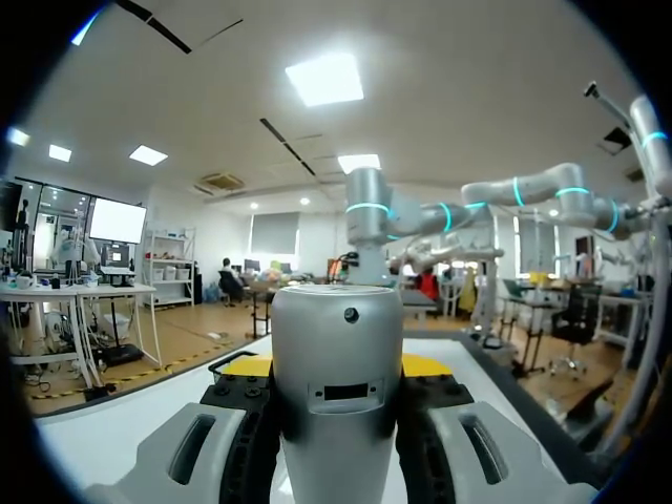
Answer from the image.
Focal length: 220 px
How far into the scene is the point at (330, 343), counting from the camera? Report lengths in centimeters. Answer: approx. 6.7cm
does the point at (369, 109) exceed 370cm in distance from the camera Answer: no
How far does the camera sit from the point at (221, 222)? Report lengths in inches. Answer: approx. 201.7in
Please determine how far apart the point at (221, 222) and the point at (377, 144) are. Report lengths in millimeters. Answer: approx. 4390mm
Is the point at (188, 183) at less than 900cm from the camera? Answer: yes
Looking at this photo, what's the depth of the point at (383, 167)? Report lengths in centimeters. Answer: approx. 336.1cm
